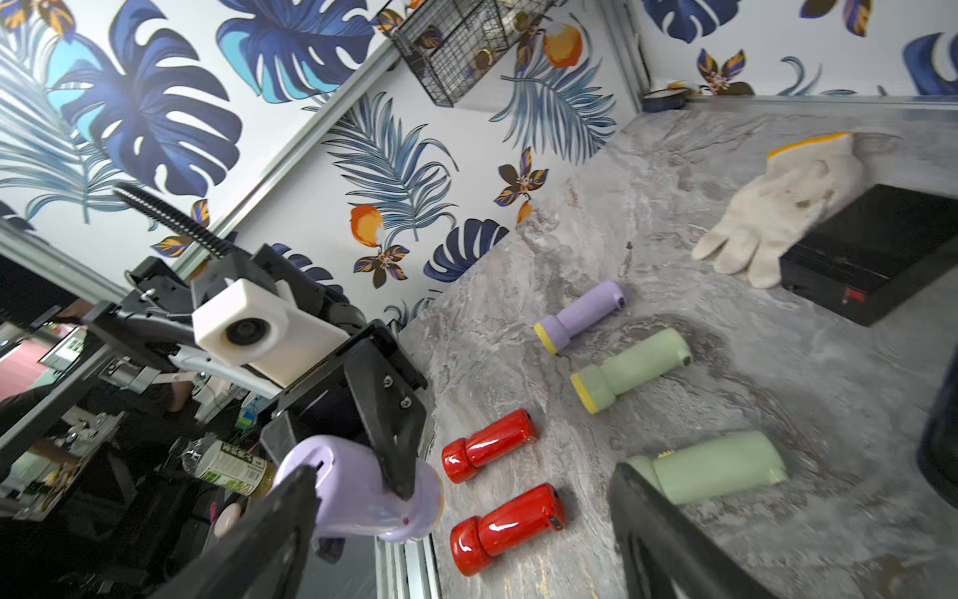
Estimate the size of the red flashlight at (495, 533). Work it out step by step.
Physical span ≈ 12.7 cm
Edges: (452, 556), (560, 500)
Span in pixels = √((560 − 452)² + (556 − 500)²) = 122 px
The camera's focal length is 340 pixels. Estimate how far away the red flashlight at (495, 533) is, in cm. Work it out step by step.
Depth = focal length × physical span / span in pixels = 340 × 12.7 / 122 = 35.4 cm
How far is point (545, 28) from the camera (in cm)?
64.9
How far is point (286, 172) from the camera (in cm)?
63.2
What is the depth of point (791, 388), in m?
0.294
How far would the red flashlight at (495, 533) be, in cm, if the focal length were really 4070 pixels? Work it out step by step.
Depth = focal length × physical span / span in pixels = 4070 × 12.7 / 122 = 423.7 cm
